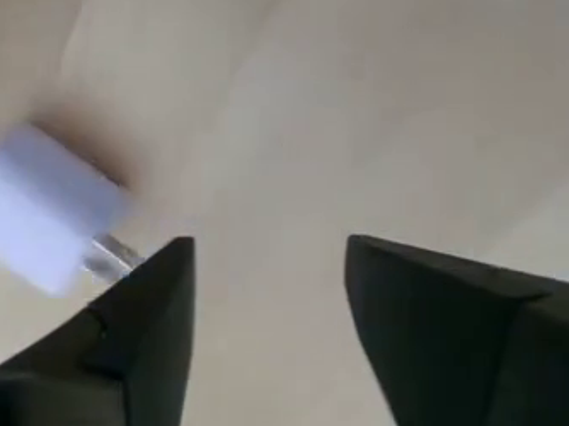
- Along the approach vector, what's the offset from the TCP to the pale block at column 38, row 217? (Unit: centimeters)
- 6.9 cm
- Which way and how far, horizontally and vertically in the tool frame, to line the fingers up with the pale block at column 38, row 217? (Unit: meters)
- left: 0.073 m / down: 0.024 m
